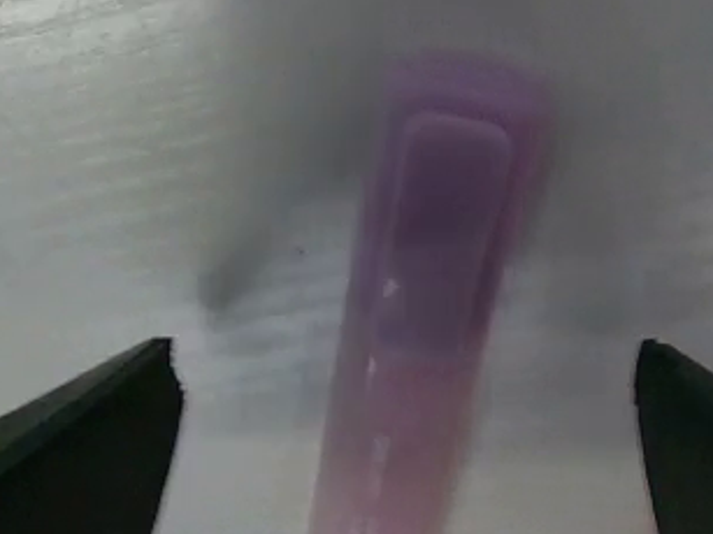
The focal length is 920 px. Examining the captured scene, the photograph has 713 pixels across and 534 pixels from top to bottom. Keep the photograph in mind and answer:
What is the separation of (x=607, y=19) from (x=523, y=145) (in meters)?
0.022

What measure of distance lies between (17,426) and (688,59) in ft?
0.330

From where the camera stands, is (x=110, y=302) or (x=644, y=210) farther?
(x=110, y=302)

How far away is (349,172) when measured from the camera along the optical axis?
0.467ft

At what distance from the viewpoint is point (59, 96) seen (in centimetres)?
14.2

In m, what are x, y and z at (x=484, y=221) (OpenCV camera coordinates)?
(0.020, -0.007, 0.140)

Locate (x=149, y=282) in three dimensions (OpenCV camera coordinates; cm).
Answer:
(-3.4, 0.2, 15.6)

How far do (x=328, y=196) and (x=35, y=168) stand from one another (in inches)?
1.83

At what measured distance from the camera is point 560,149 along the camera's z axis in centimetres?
13.6

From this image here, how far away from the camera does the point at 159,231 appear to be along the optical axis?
15.2 cm

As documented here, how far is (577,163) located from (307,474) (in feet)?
0.258

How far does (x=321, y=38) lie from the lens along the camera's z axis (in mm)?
132

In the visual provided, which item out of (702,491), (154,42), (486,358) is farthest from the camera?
(486,358)

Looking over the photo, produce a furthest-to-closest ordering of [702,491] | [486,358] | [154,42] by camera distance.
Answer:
[486,358] → [154,42] → [702,491]

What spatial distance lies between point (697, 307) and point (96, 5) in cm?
10.5

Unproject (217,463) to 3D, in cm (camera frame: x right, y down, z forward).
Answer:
(-2.6, 3.7, 17.5)

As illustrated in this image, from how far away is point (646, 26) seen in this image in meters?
0.126

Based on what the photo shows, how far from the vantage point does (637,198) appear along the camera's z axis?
0.139m

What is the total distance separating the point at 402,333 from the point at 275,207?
0.030 metres

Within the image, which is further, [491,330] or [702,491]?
[491,330]

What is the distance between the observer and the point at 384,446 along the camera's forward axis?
0.552 ft

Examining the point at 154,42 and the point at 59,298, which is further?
the point at 59,298

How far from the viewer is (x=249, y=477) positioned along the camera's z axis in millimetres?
176
